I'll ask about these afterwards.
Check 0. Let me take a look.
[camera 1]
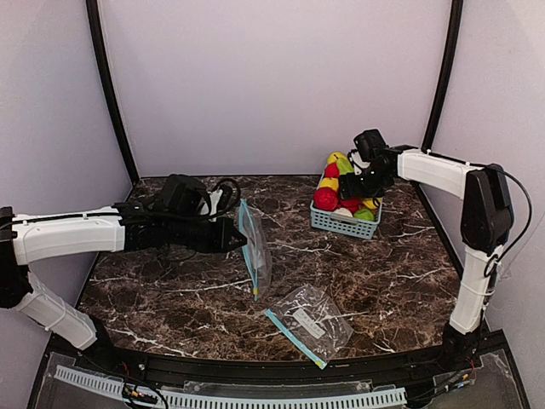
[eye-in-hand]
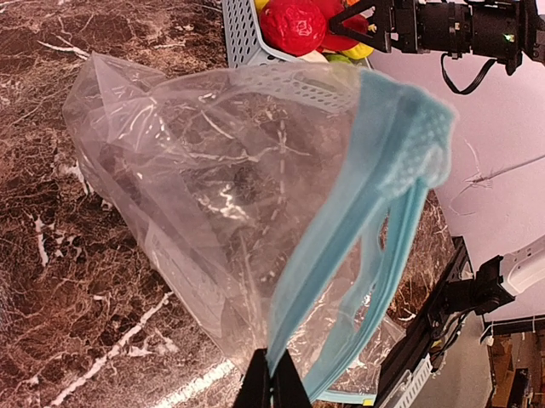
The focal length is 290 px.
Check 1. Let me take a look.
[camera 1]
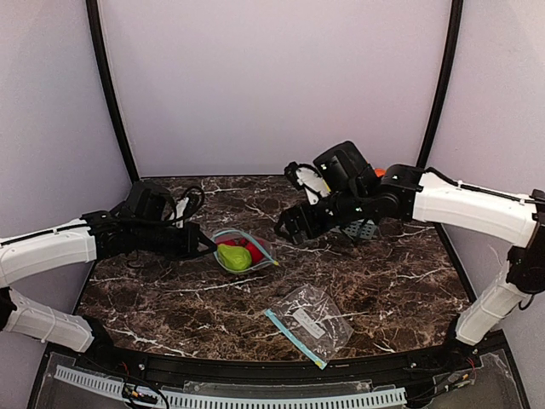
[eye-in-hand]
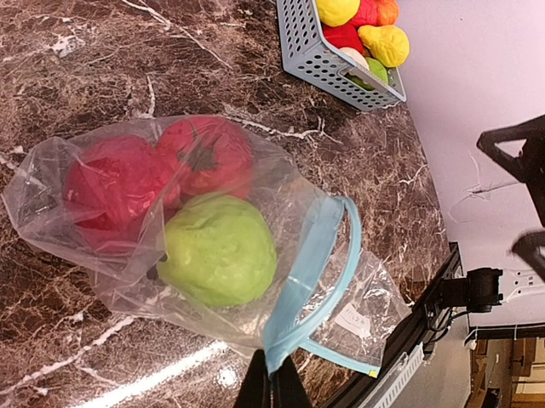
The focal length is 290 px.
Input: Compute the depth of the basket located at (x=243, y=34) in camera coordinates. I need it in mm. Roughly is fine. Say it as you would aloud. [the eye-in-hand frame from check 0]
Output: three hundred seven millimetres
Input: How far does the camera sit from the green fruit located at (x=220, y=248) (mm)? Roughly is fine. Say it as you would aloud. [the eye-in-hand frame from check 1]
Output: one hundred fifty millimetres
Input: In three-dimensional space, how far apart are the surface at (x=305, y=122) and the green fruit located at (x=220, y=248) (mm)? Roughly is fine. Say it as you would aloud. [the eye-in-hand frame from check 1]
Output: two hundred seventy-two millimetres
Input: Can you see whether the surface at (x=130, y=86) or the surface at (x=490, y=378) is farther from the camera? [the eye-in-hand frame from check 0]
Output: the surface at (x=490, y=378)
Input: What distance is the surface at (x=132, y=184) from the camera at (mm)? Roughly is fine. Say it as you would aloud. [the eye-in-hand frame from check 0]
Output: two hundred forty-five millimetres
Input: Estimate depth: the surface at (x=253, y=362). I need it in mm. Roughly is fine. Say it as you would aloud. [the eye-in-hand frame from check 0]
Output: eighty-one millimetres
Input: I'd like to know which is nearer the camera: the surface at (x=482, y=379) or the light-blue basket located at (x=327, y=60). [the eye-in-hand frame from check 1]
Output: the light-blue basket located at (x=327, y=60)
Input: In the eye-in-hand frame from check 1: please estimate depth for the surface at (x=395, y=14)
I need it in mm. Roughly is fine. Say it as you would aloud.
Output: four hundred seventeen millimetres
